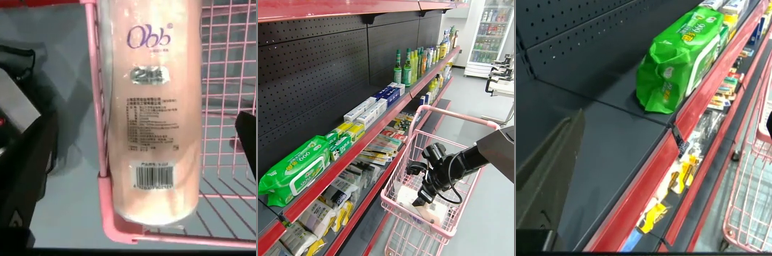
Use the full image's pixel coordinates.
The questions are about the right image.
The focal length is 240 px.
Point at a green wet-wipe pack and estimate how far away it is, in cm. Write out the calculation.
Pixel: (681, 56)
Edges: (651, 44), (693, 67)
Size in pixels = √((693 - 651)² + (67 - 44)²) = 48 px
Physical size ≈ 6.5 cm
Depth = focal length × physical size / size in pixels = 240 × 6.5 / 48 = 32.5 cm
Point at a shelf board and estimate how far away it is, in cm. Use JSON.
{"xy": [595, 132], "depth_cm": 36.1}
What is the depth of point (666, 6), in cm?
82.5
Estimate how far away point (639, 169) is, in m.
0.310
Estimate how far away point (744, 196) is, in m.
1.269
